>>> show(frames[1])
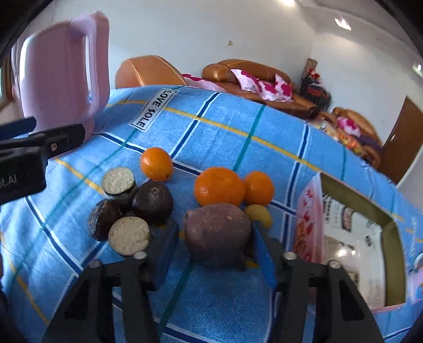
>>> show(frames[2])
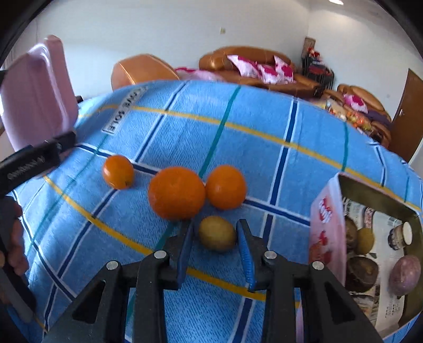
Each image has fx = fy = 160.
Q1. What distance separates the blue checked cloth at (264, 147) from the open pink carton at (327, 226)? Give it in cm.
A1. 10.7 cm

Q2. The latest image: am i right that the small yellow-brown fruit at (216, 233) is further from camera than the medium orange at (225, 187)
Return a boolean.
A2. false

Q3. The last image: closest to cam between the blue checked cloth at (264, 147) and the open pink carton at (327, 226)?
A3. the open pink carton

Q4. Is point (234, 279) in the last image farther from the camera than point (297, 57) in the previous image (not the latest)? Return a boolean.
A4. false

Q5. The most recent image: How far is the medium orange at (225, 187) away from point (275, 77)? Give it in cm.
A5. 233.8 cm

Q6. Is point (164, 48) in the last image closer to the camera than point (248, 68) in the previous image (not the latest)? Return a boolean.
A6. true

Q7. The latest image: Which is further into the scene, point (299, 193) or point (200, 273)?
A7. point (299, 193)

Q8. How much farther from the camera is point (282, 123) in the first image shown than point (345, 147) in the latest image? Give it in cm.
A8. 7.2 cm

